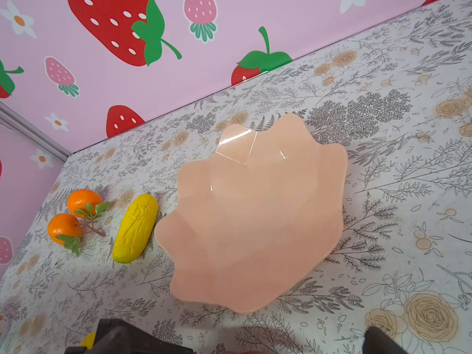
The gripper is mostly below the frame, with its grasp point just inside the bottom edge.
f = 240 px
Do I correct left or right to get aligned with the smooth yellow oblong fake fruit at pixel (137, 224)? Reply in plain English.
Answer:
Horizontally, the smooth yellow oblong fake fruit at pixel (137, 224) is offset from the gripper to the left.
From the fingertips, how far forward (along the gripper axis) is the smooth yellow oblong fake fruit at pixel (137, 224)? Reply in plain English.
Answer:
The remaining forward travel before the fingers are even with the smooth yellow oblong fake fruit at pixel (137, 224) is 28.3cm.
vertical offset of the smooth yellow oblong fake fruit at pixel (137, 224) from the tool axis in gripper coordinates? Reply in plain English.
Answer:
In the gripper's frame, the vertical correction needed to align with the smooth yellow oblong fake fruit at pixel (137, 224) is 12.0cm down.
